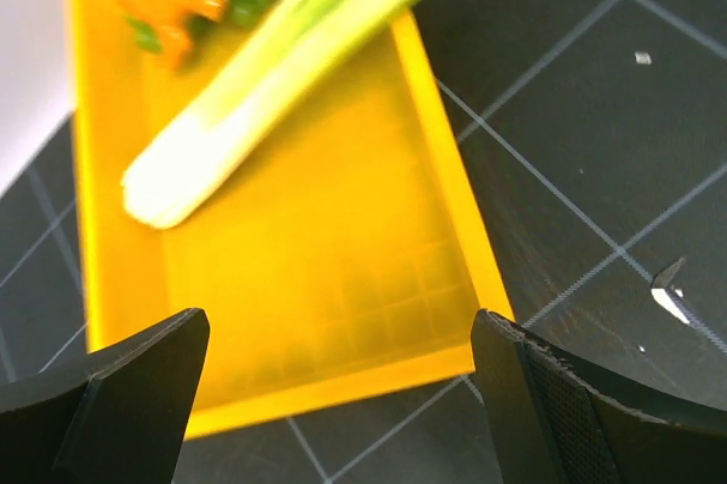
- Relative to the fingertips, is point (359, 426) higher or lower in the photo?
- Point (359, 426) is lower in the photo.
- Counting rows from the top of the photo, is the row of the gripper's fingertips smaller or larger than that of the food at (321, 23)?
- The row number is larger for the gripper's fingertips.
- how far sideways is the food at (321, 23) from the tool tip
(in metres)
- With respect to the gripper tips, the lateral displacement of the food at (321, 23) is 0.01 metres left.
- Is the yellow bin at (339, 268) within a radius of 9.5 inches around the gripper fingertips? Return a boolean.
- True
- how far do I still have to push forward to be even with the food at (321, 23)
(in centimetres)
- Looking down the gripper's axis, the fingertips are behind the food at (321, 23) by 18 centimetres.
